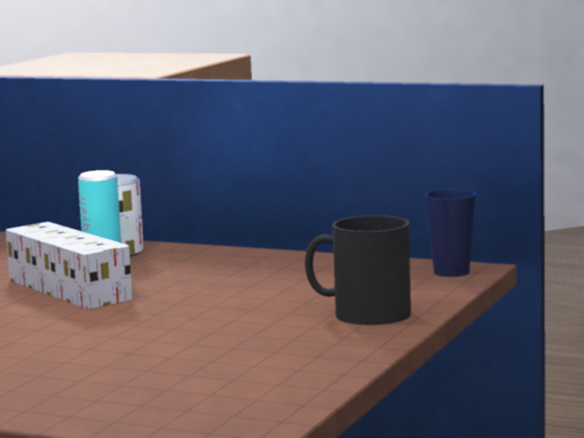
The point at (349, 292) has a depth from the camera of 1.8 m.
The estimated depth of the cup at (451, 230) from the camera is 2.0 m.
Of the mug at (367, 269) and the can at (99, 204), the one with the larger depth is the can.
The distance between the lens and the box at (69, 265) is 2.0 m.
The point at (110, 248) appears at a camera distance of 1.9 m.
